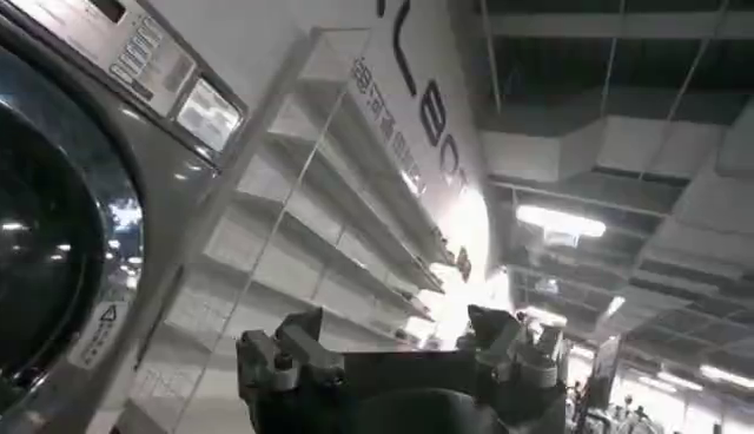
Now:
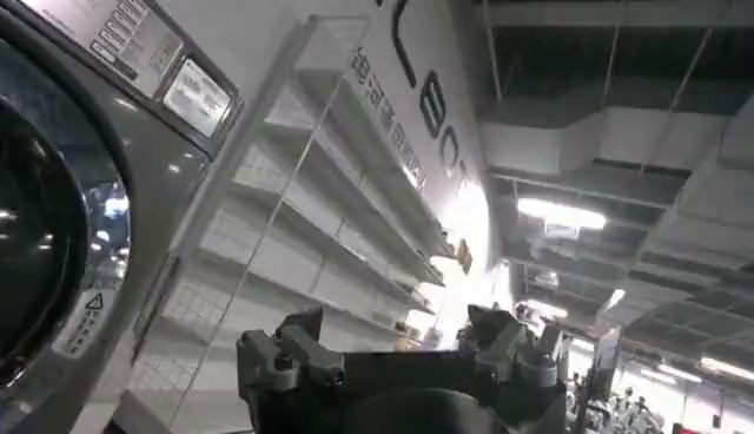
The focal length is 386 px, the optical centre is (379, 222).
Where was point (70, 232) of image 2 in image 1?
[86, 246]
